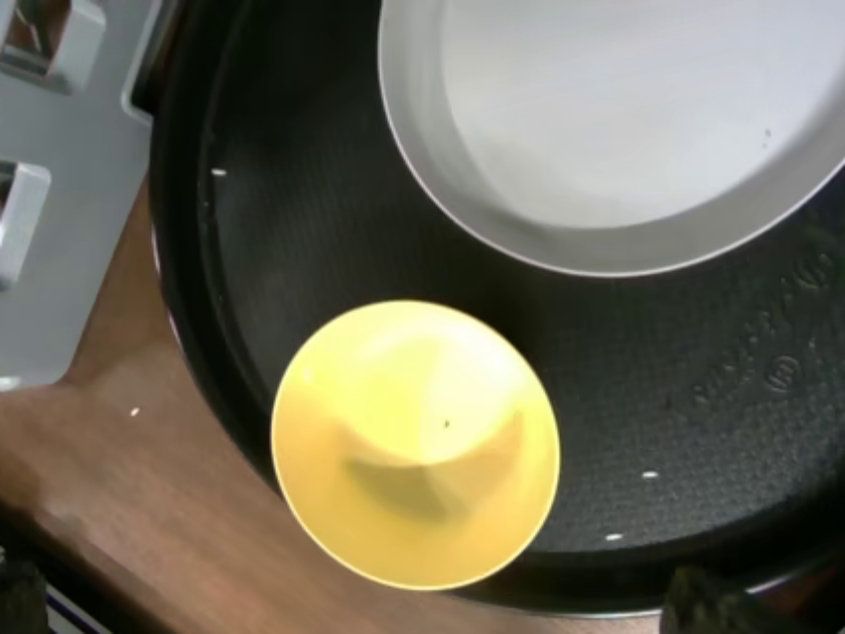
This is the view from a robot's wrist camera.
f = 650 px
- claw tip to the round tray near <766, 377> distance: 23.8 cm.
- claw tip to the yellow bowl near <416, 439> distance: 21.6 cm.
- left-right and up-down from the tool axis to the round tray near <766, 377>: 16.7 cm right; 4.4 cm down.
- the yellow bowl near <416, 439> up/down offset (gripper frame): 9.1 cm down.
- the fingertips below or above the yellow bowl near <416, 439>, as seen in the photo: Below.
